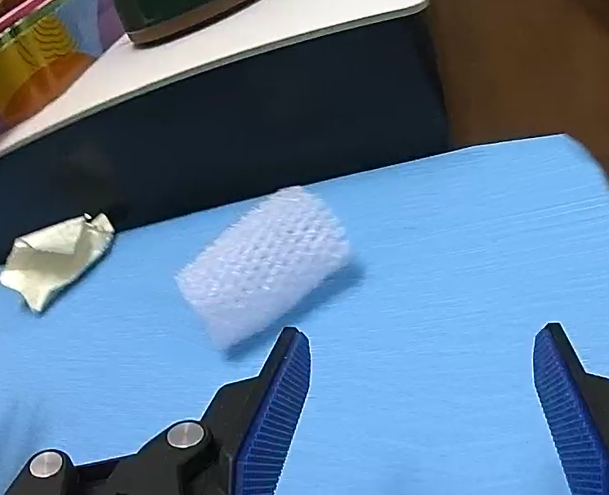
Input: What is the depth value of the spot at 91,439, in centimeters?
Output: ~25 centimeters
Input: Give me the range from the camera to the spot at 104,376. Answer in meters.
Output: ~0.28 meters
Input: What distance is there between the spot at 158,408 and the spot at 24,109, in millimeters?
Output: ~276 millimeters
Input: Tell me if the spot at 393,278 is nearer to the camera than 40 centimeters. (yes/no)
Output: yes
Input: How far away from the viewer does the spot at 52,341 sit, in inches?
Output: ~13 inches
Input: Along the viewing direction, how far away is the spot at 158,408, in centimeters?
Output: ~25 centimeters
